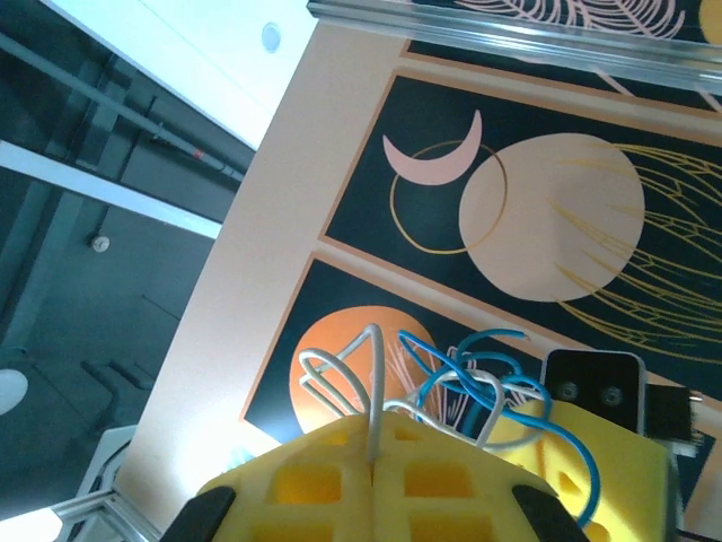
Estimate the distance from the camera to the point at column 298, row 286.
a. 61.9 inches
b. 15.1 inches
c. 125.2 inches
d. 30.6 inches
Answer:
d. 30.6 inches
Between the point at column 510, row 237 and the point at column 50, row 323, how far is it?
a. 109.5 inches
b. 60.8 inches
Answer:
a. 109.5 inches
Find the depth of the point at column 545, row 332.
a. 24.6 inches
b. 12.5 inches
c. 6.3 inches
Answer:
a. 24.6 inches
Find the depth of the point at column 510, row 237.
a. 26.1 inches
b. 46.8 inches
Answer:
a. 26.1 inches
